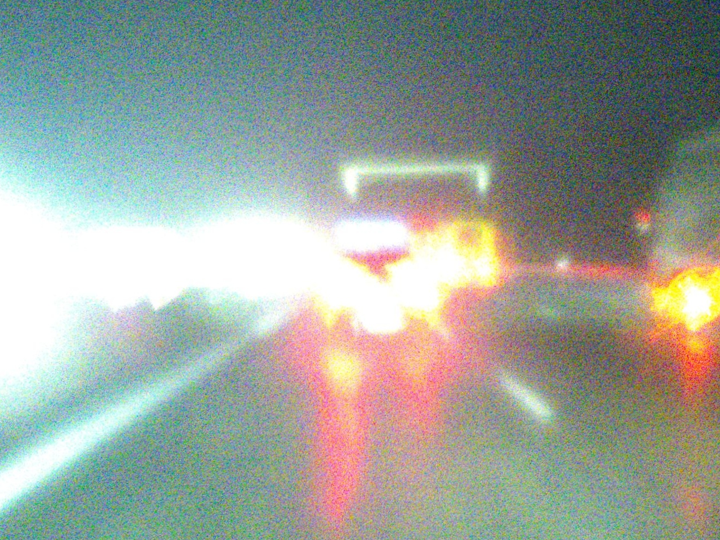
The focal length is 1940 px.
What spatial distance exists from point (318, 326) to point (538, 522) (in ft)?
65.6

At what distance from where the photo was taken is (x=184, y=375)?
23.5 metres

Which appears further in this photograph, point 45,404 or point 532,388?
point 532,388

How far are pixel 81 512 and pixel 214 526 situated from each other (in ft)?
3.38

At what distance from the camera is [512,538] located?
1062 cm

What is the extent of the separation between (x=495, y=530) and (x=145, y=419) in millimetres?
7343

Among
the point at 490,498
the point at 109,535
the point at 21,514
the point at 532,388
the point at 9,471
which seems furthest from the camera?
the point at 532,388

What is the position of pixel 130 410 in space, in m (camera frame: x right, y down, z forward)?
(-2.12, 1.29, 17.88)

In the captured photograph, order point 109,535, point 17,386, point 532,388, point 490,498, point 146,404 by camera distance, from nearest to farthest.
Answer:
point 109,535
point 490,498
point 17,386
point 146,404
point 532,388

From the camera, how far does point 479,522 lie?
1107cm

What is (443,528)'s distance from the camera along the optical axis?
1077 cm

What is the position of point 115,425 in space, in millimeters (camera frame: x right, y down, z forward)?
(-2115, 1338, 16828)

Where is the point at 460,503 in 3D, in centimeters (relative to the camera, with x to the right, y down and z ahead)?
(61, 141, 1178)

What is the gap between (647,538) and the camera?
10.6 m

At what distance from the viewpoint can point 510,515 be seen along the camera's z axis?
36.7ft

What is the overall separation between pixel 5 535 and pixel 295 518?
1.63 m

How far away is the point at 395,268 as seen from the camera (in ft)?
101

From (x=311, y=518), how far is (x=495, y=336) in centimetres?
1991

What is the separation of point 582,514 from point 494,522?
1.94 feet

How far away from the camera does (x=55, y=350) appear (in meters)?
20.2

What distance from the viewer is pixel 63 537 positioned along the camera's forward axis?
10.3 m

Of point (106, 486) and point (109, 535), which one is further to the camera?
point (106, 486)
